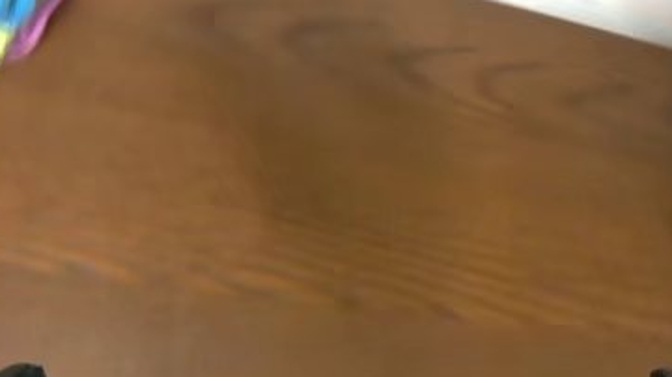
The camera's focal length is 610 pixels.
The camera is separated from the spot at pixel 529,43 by 67 centimetres.
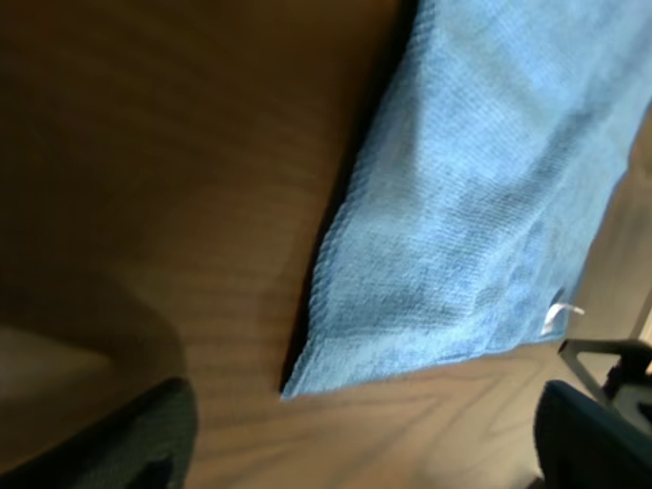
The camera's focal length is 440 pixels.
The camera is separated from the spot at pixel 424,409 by 22 centimetres.
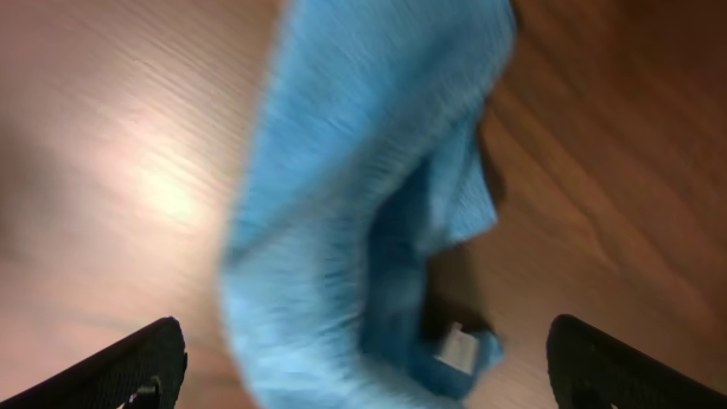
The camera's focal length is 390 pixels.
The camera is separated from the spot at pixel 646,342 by 24 centimetres.
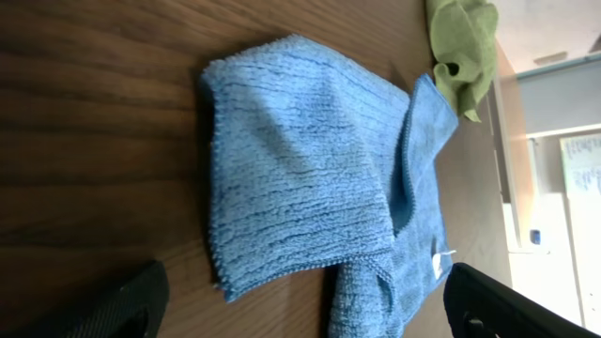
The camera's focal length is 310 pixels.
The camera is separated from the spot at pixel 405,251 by 24 centimetres.
